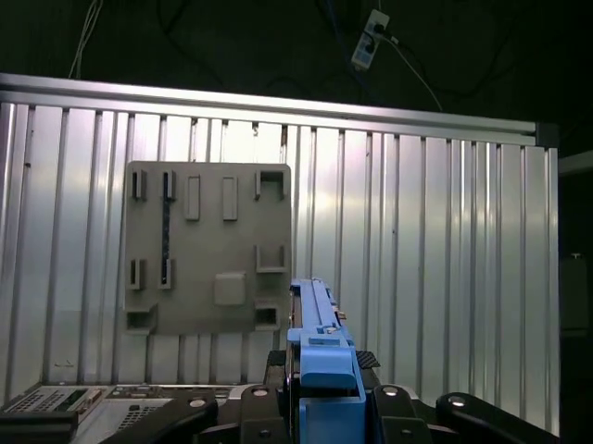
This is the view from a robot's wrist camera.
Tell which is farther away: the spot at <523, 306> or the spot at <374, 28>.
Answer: spot at <374, 28>
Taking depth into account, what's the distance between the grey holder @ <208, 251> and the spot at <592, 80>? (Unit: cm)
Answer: 186.3
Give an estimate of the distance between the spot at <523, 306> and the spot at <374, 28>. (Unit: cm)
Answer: 123.7
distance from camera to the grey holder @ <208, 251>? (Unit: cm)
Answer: 46.7
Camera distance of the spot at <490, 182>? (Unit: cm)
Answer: 53.8
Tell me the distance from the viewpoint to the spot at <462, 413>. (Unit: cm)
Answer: 10.6
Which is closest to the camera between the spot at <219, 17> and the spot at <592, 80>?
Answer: spot at <219, 17>
